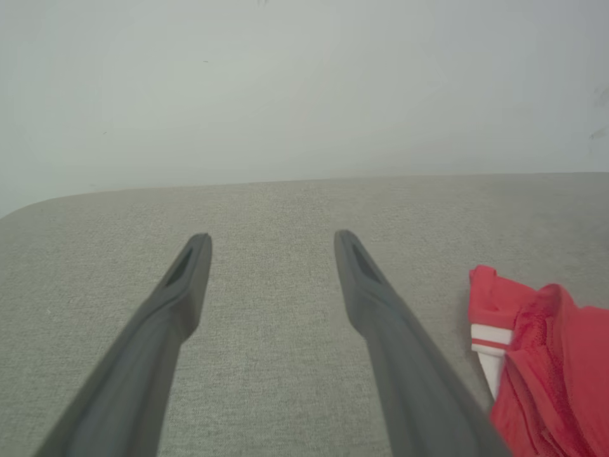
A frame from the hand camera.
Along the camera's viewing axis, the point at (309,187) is 18in out.
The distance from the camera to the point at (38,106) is 21in.
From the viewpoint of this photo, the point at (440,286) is 11in away.
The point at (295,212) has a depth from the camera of 15in.
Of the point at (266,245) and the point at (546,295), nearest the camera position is the point at (546,295).
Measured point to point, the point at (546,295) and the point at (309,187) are 12in apart.
